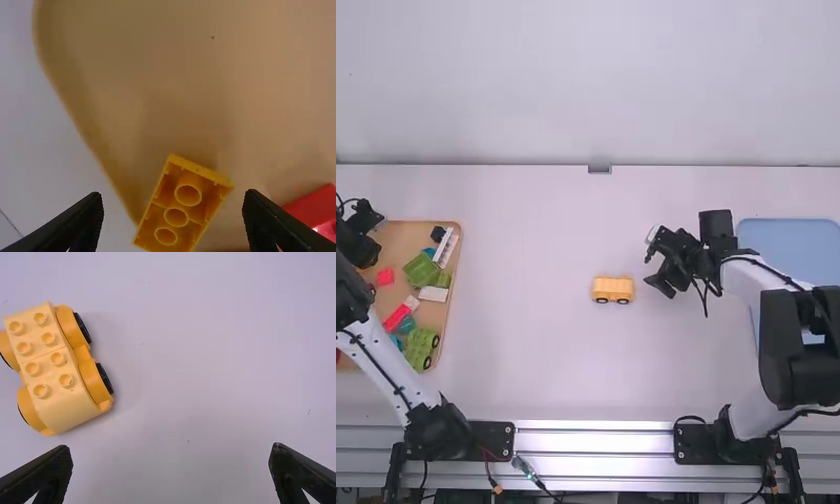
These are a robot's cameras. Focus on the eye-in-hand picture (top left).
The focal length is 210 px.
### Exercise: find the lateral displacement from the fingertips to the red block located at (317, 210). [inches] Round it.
3 to the right

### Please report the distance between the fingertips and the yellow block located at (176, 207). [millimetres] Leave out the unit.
10

